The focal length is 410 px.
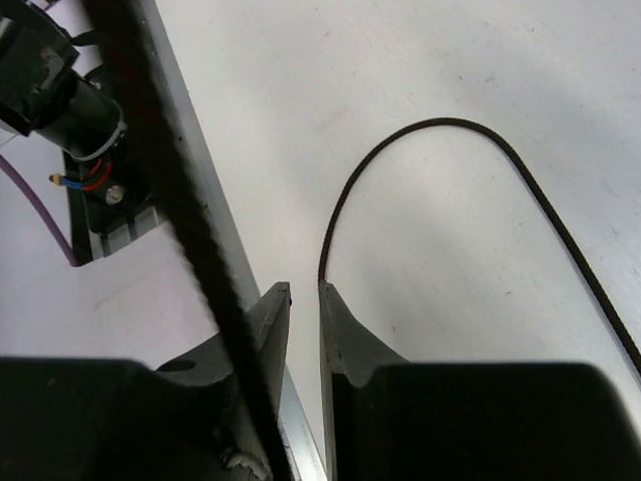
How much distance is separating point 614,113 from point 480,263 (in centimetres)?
11.7

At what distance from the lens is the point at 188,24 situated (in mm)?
421

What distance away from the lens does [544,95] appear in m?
0.253

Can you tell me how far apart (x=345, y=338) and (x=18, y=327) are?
0.385 m

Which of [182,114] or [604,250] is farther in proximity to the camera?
[182,114]

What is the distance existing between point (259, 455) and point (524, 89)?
270 mm

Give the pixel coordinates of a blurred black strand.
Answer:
(176, 180)

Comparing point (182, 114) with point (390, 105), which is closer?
point (390, 105)

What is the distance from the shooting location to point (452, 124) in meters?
0.269

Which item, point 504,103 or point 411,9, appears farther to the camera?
point 411,9

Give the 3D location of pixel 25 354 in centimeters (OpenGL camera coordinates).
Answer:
(-25.1, -9.7, -34.0)

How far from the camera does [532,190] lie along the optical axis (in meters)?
0.234

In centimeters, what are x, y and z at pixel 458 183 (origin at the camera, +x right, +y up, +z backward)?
(8.6, 3.5, -25.3)

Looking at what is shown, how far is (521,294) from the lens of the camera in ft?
0.715

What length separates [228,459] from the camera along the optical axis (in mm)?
60

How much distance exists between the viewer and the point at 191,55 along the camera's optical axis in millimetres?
400

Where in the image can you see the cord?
(445, 122)

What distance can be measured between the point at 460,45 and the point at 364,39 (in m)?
0.077

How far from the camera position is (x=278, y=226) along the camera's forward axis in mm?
291
